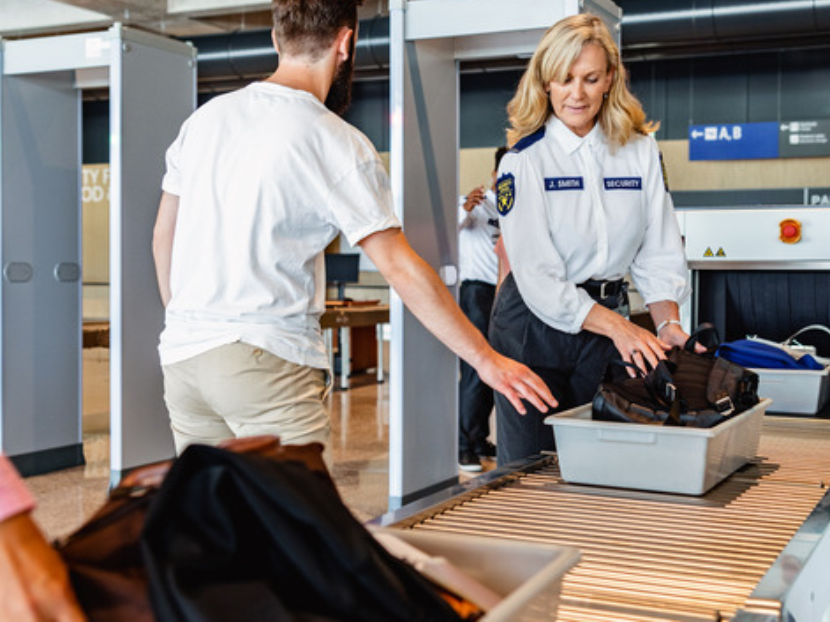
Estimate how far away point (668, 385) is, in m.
1.865
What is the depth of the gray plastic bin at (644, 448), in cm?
174.0
